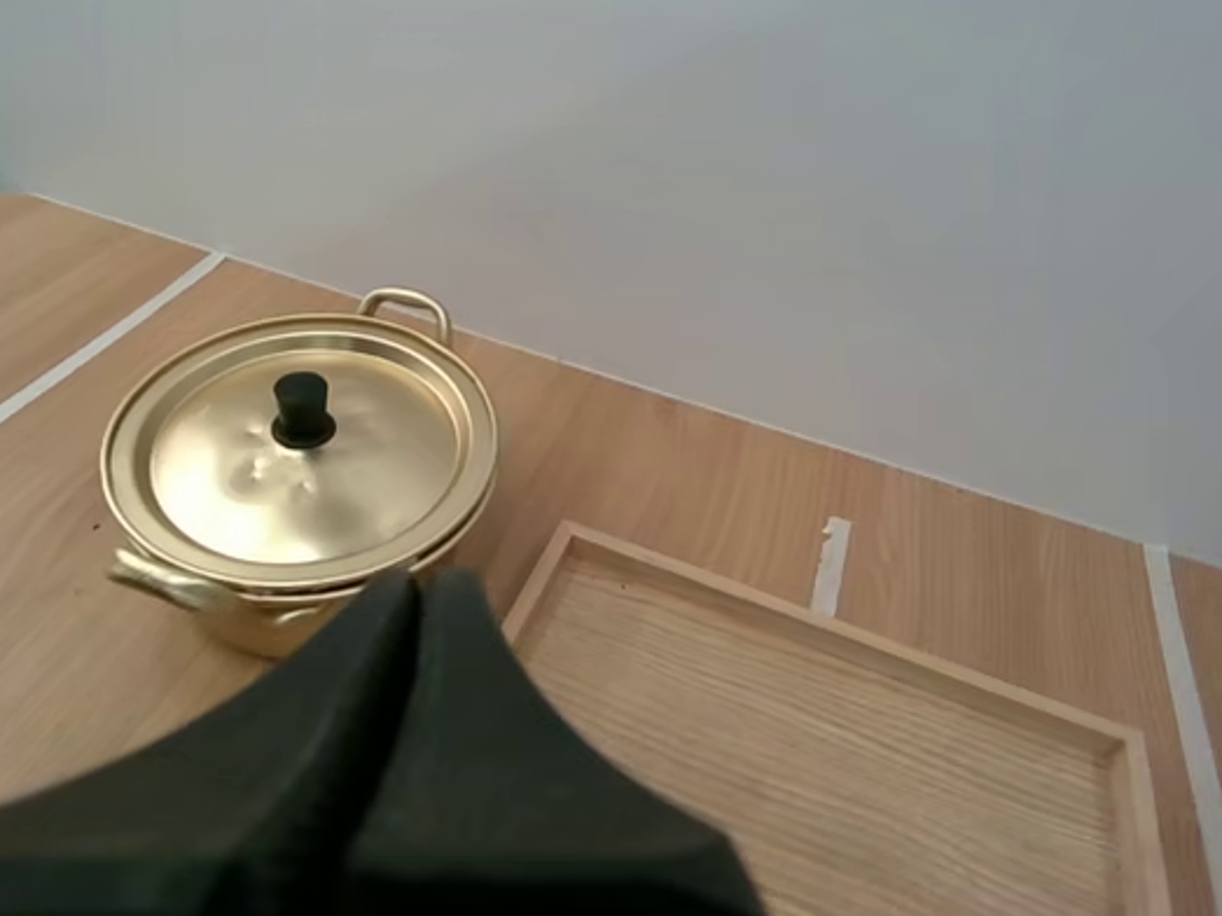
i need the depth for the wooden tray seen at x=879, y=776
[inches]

It's 14.3 in away.

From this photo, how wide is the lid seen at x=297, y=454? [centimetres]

About 16.7 cm across.

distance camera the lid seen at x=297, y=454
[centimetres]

The depth is 38.5 cm.

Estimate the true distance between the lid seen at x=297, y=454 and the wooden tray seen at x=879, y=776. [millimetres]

Estimated: 272 mm.

